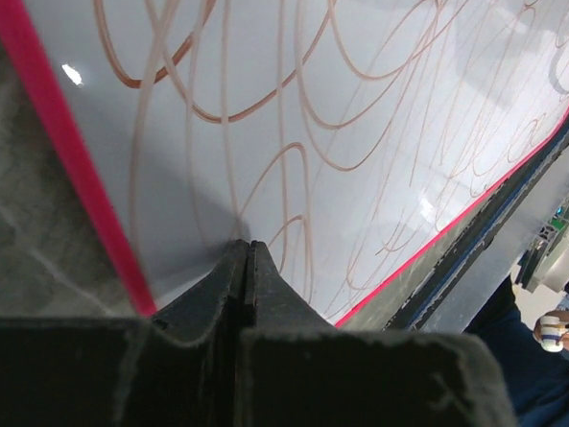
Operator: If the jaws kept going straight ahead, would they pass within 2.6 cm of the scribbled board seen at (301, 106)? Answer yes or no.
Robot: No
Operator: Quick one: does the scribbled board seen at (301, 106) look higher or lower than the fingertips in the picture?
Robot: Higher
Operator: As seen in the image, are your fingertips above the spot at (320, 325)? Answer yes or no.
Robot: Yes
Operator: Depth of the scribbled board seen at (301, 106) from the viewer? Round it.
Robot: 13 cm
